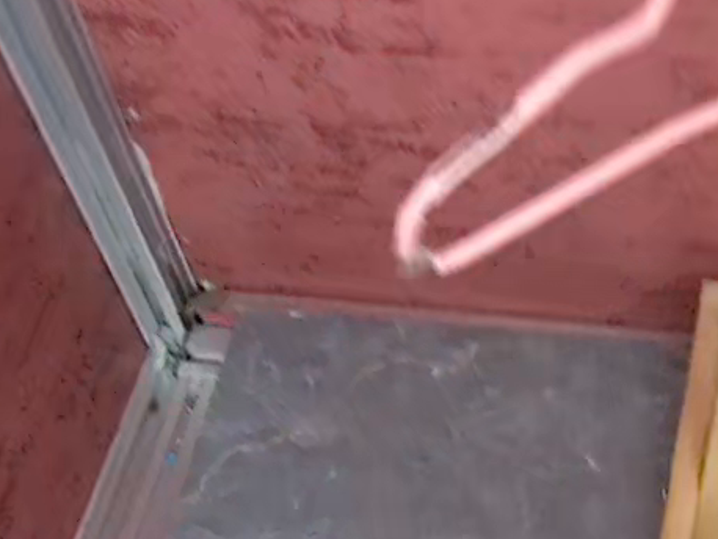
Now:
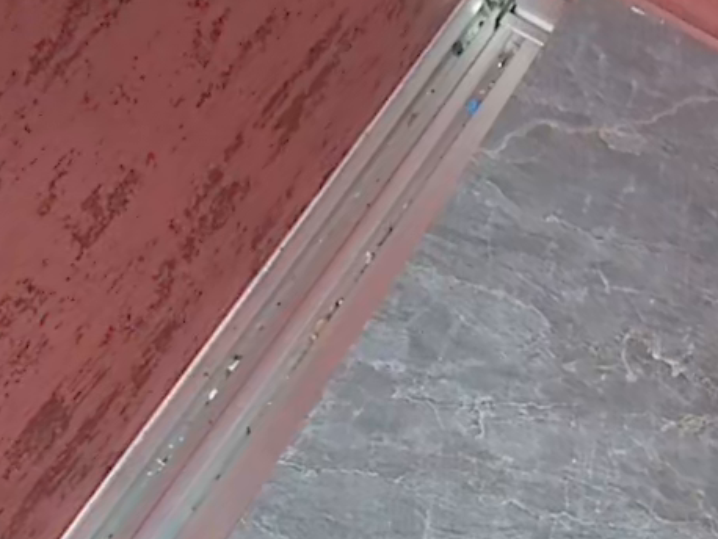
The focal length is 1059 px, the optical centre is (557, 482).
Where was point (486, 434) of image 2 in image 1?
out of view
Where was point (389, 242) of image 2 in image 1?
out of view
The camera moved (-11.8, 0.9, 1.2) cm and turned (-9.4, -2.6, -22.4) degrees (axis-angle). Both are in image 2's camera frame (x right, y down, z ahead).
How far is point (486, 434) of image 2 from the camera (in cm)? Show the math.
In image 1: out of view, so can't triangulate
Depth ≈ 54.9 cm
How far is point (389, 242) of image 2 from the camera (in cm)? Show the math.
In image 1: out of view, so can't triangulate
Depth ≈ 59.2 cm
